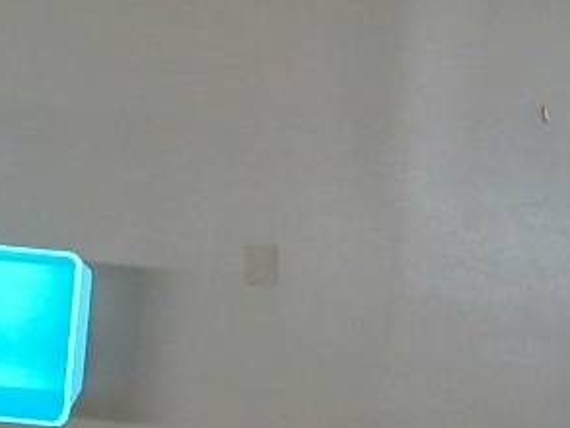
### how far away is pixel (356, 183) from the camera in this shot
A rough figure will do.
It's 54 centimetres away.

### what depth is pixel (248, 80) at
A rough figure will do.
54 centimetres, roughly.

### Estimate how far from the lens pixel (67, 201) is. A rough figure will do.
Depth: 53 centimetres.

